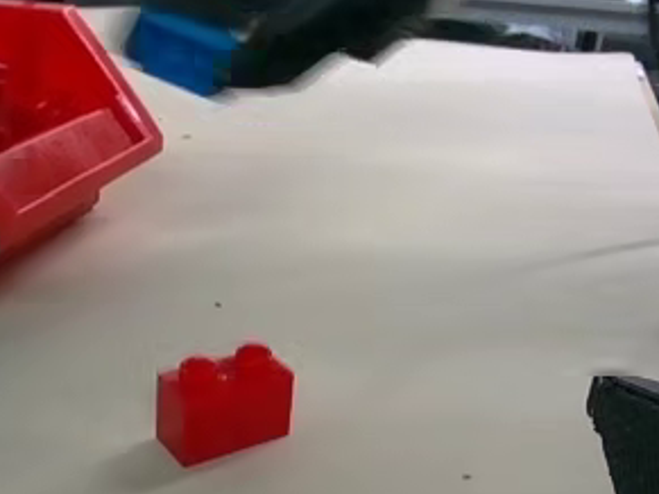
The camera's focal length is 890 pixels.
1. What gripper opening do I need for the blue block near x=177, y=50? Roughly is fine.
0.02 meters.
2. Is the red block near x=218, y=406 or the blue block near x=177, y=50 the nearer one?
The red block.
